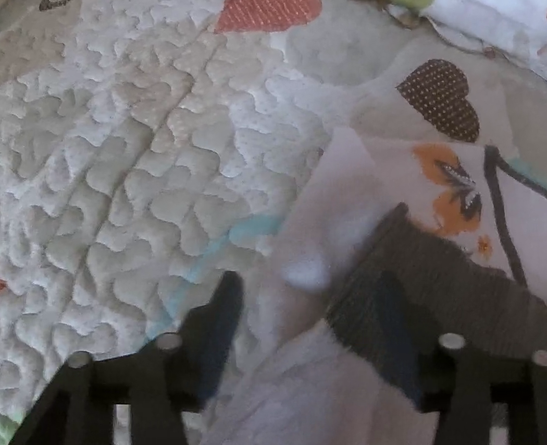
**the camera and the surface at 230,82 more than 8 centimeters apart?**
Yes

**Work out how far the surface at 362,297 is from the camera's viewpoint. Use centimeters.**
Around 12.8 centimeters

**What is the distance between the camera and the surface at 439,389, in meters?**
Around 0.060 meters

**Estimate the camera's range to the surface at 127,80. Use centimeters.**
Around 18.0 centimeters

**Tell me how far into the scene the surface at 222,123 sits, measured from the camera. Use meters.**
Around 0.180 meters

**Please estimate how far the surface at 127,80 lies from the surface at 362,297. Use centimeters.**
Around 18.9 centimeters

